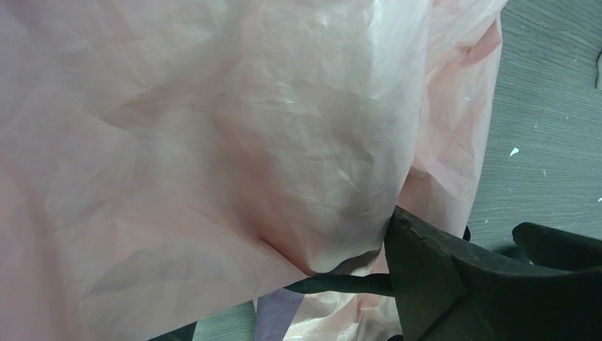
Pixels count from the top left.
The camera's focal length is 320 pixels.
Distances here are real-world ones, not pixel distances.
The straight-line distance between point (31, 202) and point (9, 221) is 0.009 m.
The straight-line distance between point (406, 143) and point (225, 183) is 0.067 m.
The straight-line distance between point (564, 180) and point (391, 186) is 0.310 m.
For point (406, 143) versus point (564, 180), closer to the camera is point (406, 143).
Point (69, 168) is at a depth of 0.111 m.
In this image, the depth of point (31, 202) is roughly 0.107 m.
